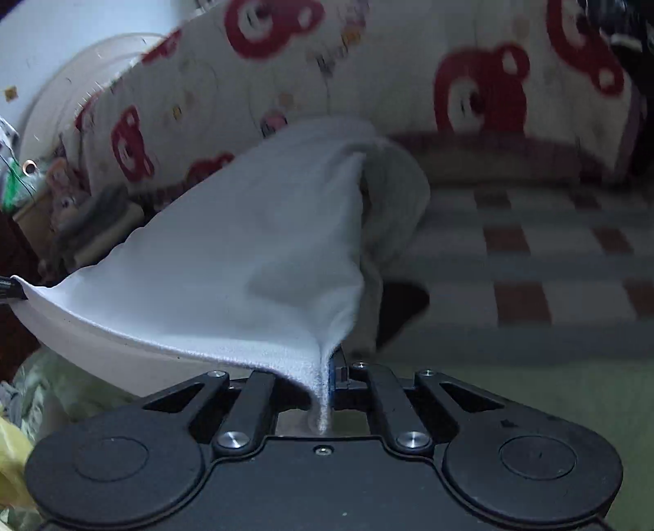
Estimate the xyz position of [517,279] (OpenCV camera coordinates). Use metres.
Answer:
(0.255, -0.006, 0.348)

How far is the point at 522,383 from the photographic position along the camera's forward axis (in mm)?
209

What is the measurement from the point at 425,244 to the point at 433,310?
143mm

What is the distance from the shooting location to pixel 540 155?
0.429m

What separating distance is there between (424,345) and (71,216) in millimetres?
809

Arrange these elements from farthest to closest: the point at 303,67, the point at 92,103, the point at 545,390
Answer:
the point at 92,103, the point at 303,67, the point at 545,390

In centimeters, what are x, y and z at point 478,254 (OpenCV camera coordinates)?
(22.3, -4.3, 40.5)

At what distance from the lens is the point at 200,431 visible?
0.064m

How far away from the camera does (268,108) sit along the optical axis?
0.581 meters

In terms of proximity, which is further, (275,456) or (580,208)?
(580,208)

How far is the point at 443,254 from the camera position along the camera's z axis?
425 millimetres

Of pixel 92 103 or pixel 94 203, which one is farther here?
pixel 92 103

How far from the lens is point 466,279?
0.375 m

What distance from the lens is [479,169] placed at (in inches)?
21.34

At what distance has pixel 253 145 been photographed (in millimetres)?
651

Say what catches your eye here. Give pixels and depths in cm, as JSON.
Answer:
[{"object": "checked bedsheet", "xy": [531, 261], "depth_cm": 36.1}]

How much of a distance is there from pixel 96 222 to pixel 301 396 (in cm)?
80.2

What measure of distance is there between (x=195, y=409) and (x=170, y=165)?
87.5 centimetres
